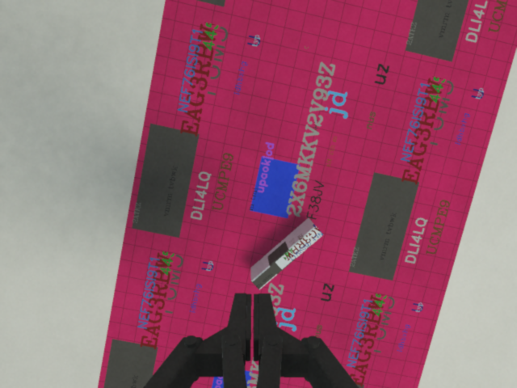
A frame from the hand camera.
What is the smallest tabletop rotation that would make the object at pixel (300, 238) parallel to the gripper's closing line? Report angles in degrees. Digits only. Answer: 42
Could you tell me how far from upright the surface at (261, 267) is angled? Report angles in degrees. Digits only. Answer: 1
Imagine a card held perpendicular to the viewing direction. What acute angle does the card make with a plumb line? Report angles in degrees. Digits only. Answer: 82
